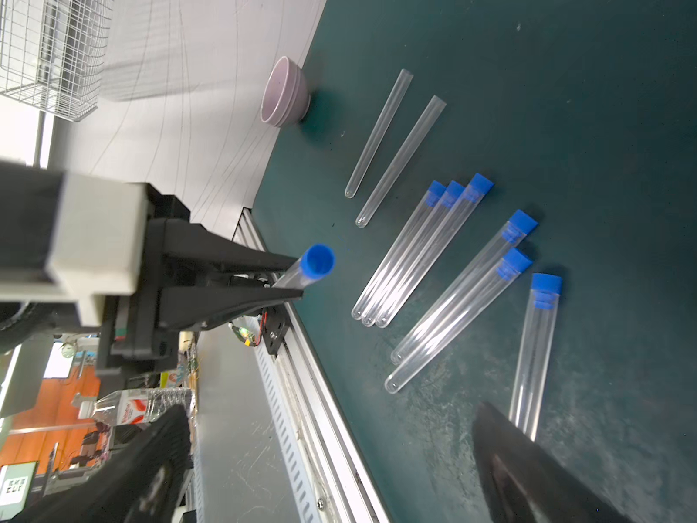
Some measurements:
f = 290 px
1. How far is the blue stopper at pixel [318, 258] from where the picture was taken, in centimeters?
14.6 centimeters.
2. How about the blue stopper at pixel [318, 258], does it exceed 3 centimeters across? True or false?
False.
